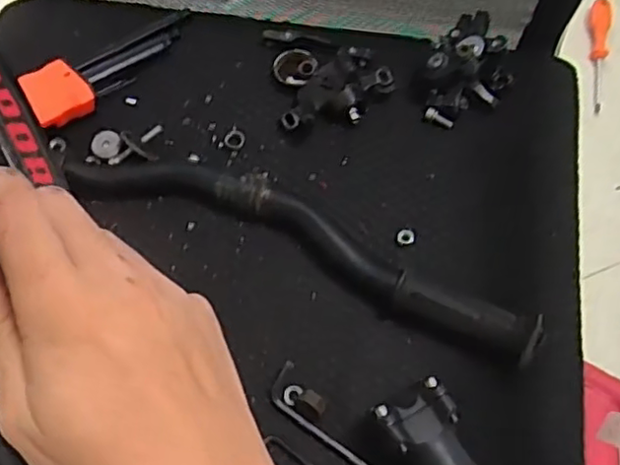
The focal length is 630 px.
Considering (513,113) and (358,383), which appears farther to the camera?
(513,113)

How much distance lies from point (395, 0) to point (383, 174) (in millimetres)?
149

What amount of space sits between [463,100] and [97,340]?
332 millimetres

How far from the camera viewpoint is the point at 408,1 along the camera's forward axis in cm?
50.3

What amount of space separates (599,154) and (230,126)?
2.408 ft

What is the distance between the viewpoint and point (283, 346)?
39.6cm

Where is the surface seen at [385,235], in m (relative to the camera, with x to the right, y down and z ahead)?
(0.051, 0.002, 0.426)

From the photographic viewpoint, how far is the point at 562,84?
491mm

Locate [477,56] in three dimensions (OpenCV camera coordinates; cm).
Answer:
(11.7, -12.3, 45.6)

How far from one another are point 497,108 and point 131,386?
35.0 centimetres

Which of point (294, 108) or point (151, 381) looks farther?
point (294, 108)

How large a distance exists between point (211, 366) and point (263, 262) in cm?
19.8

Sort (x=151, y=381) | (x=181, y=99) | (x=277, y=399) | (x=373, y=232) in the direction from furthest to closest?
(x=181, y=99) > (x=373, y=232) > (x=277, y=399) > (x=151, y=381)

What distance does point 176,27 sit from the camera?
1.637 ft

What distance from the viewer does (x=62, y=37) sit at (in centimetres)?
50.3

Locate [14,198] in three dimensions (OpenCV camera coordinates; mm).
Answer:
(-89, -10, 190)

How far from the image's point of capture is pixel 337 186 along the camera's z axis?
1.458 feet

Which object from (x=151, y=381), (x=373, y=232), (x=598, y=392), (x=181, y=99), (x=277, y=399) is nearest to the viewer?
(x=151, y=381)

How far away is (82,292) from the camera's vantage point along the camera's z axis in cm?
19.6

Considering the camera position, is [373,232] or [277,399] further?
[373,232]

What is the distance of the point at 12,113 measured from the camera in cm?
39.2

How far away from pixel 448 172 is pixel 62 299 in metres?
0.312

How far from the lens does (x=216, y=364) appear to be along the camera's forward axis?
0.230 m
